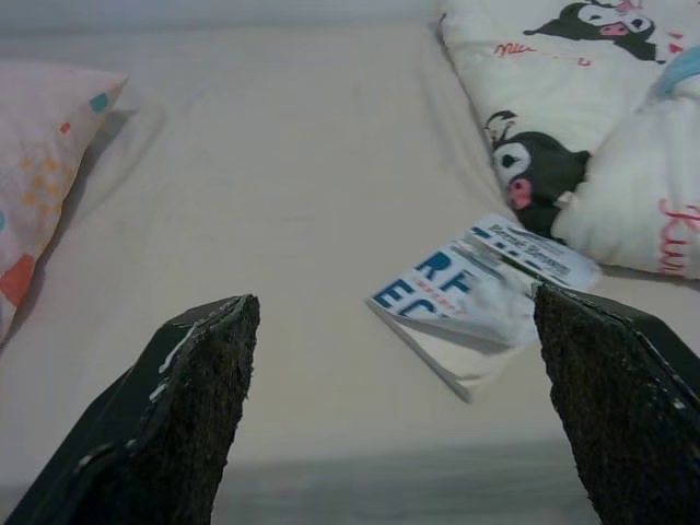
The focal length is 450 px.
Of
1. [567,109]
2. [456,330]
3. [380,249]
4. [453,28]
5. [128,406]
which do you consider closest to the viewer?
[128,406]

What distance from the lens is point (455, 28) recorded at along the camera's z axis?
78.9cm

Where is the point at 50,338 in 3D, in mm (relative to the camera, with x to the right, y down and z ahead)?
(-311, 77, 448)

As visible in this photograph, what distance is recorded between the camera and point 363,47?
2.777ft

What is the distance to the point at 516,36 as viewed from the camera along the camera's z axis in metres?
0.736

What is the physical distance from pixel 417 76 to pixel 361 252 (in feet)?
1.379

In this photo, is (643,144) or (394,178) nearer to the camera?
(643,144)

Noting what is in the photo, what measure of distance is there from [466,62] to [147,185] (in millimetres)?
535

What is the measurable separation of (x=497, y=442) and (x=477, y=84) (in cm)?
52.4

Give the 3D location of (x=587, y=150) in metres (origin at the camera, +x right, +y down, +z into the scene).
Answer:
(0.277, -0.134, 0.530)

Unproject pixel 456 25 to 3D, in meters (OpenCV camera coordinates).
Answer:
(0.181, -0.425, 0.794)

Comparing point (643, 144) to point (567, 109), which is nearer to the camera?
point (643, 144)

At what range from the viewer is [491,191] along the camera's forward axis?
1.845ft

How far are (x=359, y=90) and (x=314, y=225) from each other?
1.090 ft

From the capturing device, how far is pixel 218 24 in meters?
0.919

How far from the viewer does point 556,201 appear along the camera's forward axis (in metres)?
0.495

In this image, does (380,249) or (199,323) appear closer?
(199,323)

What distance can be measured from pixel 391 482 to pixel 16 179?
0.480 metres

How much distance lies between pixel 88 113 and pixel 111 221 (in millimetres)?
147

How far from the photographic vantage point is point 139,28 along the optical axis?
0.917 meters

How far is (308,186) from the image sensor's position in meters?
0.582

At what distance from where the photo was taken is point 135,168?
61.7 cm

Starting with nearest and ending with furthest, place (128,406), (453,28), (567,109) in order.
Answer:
(128,406) < (567,109) < (453,28)
